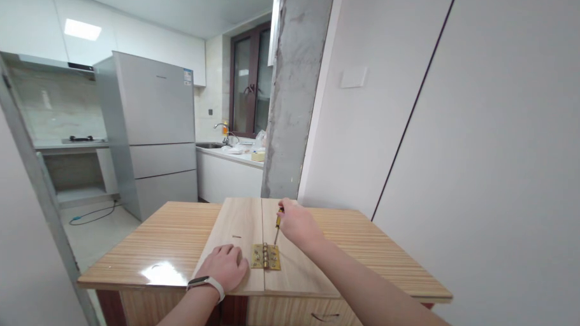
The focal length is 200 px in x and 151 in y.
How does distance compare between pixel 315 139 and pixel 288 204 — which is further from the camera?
pixel 315 139

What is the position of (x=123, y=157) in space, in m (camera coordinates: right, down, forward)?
(-1.372, -0.060, 1.453)

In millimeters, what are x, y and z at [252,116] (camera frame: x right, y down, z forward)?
(-430, -678, 2204)

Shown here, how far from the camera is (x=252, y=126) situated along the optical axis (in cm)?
226.6

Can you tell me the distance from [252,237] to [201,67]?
8.818 feet

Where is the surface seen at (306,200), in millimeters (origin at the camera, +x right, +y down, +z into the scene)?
(90, 288, 1172)

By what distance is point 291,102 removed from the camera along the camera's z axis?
3.294ft

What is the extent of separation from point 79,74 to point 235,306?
8.384 feet

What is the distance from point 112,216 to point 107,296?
6.596ft

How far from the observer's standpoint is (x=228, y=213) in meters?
0.741

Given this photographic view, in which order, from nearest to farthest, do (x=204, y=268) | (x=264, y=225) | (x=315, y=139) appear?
(x=204, y=268)
(x=264, y=225)
(x=315, y=139)

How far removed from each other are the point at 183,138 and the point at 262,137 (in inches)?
26.60

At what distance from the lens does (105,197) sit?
6.526ft

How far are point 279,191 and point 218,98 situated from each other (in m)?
1.915

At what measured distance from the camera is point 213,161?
173.3 centimetres

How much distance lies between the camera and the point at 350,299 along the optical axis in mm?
291

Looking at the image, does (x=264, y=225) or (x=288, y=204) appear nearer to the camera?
(x=288, y=204)

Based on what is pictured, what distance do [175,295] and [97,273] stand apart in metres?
0.205

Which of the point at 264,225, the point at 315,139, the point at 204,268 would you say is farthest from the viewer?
the point at 315,139

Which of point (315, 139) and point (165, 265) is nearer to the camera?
point (165, 265)

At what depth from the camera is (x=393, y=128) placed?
33.00 inches

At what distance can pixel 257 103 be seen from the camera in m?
2.162

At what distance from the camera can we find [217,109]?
2.426m
